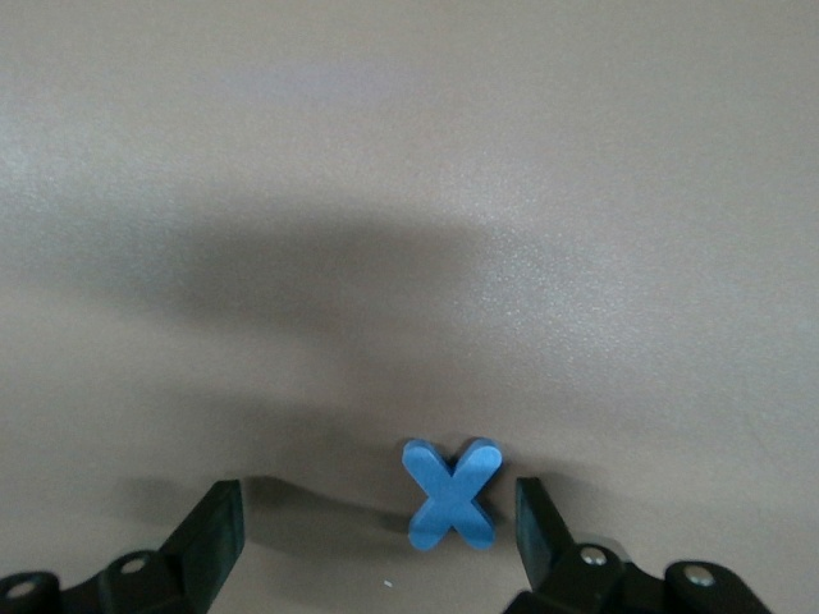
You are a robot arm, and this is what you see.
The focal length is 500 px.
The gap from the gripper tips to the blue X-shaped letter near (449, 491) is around 3.1 cm.
